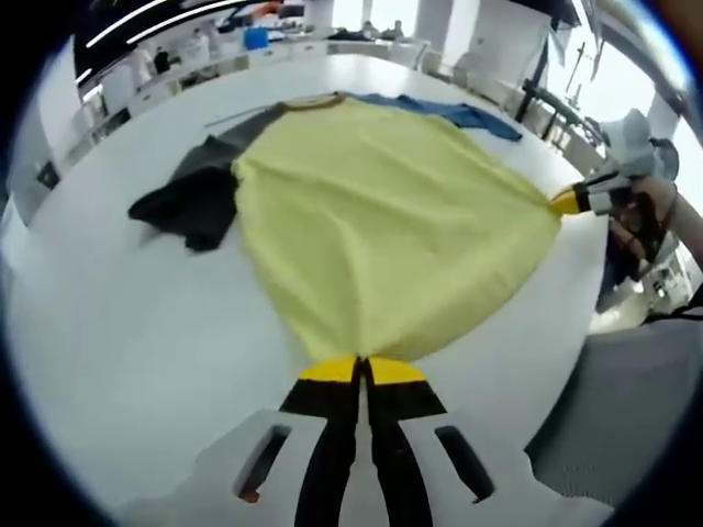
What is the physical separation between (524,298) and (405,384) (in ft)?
0.495

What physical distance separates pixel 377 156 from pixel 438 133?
0.139 m

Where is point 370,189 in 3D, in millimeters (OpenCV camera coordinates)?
(10, -64, 212)

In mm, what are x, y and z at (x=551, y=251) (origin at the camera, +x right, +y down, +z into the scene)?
(218, -7, 199)

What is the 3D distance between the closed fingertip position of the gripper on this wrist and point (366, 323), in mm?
20

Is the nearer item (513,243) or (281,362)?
(281,362)

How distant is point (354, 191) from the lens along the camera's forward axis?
0.208m

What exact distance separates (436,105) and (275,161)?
14.58 inches

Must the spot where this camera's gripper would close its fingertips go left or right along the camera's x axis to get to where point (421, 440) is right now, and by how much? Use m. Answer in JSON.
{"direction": "right", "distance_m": 0.020}

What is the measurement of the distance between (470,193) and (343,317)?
0.190m

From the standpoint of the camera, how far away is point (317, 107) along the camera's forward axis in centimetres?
31.9

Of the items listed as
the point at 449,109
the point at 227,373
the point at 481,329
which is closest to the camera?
the point at 227,373

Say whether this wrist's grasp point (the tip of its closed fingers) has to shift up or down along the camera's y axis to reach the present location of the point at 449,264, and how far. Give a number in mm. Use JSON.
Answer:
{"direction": "up", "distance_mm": 46}

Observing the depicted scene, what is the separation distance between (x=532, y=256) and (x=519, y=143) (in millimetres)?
342

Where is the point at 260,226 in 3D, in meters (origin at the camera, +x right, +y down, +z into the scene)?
(-0.081, -0.026, 0.177)

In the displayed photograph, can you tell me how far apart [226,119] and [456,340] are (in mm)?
453

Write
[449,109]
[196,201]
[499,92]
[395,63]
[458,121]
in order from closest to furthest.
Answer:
[196,201]
[458,121]
[449,109]
[395,63]
[499,92]

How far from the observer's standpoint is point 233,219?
0.601 ft

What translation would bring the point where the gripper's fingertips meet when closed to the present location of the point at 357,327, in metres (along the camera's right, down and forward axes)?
(0.001, -0.008, 0.014)

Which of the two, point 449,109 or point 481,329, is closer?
point 481,329

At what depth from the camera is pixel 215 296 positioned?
0.143 metres

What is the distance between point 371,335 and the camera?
13.3cm

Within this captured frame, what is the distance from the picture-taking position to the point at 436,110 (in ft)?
1.218

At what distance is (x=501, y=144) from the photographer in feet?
1.105

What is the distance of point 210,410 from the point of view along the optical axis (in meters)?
0.100

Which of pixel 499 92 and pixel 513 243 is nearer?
pixel 513 243

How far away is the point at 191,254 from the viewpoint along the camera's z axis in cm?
15.9
